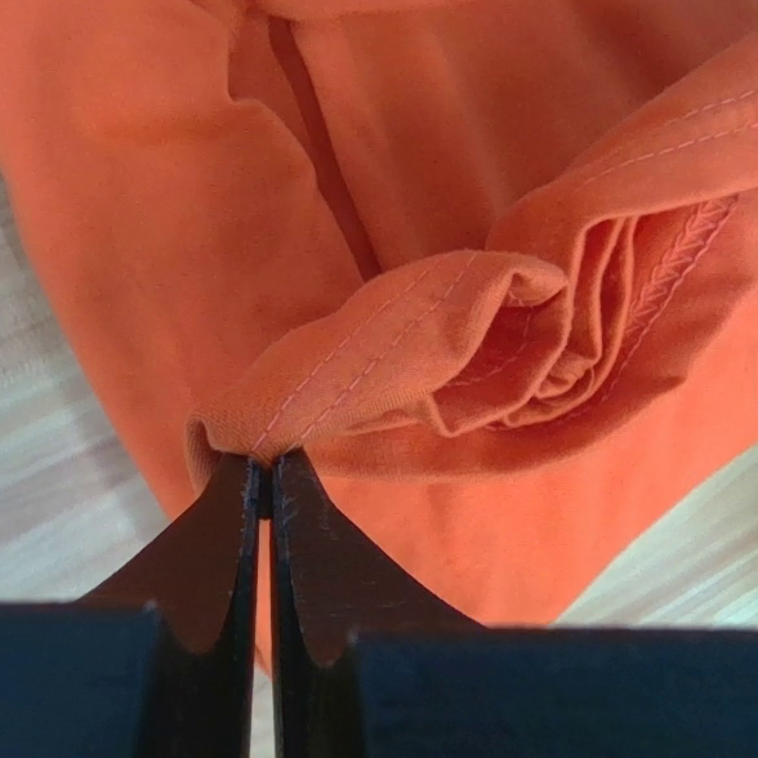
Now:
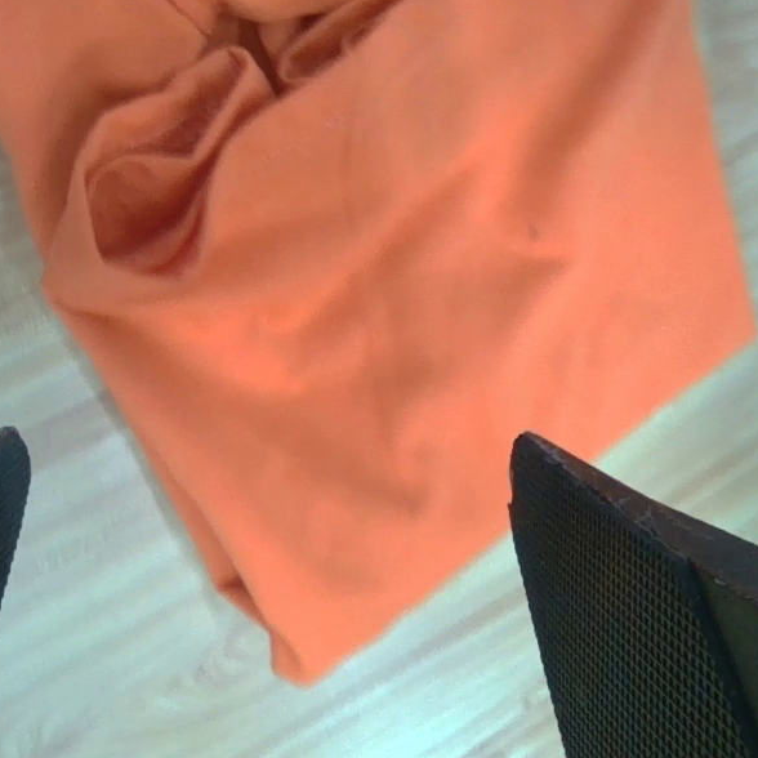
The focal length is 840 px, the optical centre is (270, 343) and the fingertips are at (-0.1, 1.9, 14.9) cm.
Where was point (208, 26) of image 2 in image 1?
[234, 24]
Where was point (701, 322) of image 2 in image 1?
out of view
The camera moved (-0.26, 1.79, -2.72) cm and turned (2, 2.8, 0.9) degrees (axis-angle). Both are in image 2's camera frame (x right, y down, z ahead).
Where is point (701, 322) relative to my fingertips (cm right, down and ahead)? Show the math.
Match in image 1: out of view, so can't triangulate
Depth: about 30.6 cm
Right of the camera = (x - centre x) * depth / focal length = (701 - 270) * 30.6 / 840 = 15.7 cm
Down from the camera = (y - centre y) * depth / focal length = (322 - 343) * 30.6 / 840 = -0.8 cm
Offset = (right, down, depth) - fingertips = (15.7, -0.8, 30.6) - (-0.1, 1.9, 14.9) = (15.8, -2.7, 15.7) cm
Would the fingertips close on that exact spot? no
